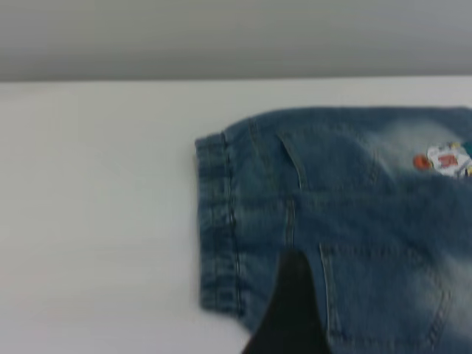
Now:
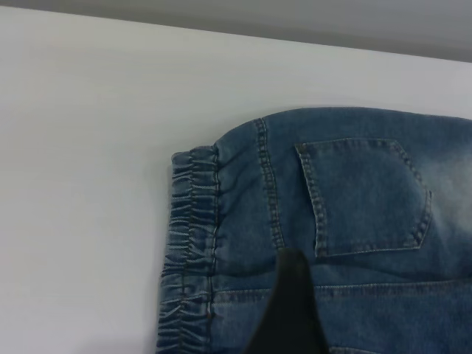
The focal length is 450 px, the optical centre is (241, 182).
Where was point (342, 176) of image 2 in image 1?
[312, 146]
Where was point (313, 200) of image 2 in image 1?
[294, 162]
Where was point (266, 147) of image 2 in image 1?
[257, 134]
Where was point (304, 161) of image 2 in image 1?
[284, 140]
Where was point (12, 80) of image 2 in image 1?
[84, 119]
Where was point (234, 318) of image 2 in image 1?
[249, 224]
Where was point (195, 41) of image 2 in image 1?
[201, 87]
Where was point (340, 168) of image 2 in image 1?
[310, 142]
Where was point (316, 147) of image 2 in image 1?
[291, 132]
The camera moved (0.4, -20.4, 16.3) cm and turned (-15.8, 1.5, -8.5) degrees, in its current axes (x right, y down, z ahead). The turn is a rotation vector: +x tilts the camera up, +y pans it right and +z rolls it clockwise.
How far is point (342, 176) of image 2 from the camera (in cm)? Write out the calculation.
In image 1: (312, 146)
Lens distortion: small
Corrected for the turn = (312, 146) rotated by (15.8, -1.5, 8.5) degrees = (318, 27)
Shift in y = 27 - 176 = -149 px
Pixels from centre = 27 - 182 = -155 px
Depth = (focal length · move down - pixels from centre · move ahead) / shift = (450 · (-20.4) - (-155) · 16.3) / (-149) = (-9180 - (-2526.5)) / (-149) = -6653.5 / (-149) = 44.7 cm
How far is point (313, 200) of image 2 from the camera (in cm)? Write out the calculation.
In image 1: (294, 162)
Lens distortion: small
Corrected for the turn = (294, 162) rotated by (15.8, -1.5, 8.5) degrees = (296, 41)
Shift in y = 41 - 200 = -159 px
Pixels from centre = 41 - 182 = -141 px
Depth = (focal length · move down - pixels from centre · move ahead) / shift = (450 · (-20.4) - (-141) · 16.3) / (-159) = (-9180 - (-2298.3)) / (-159) = -6881.7 / (-159) = 43.3 cm
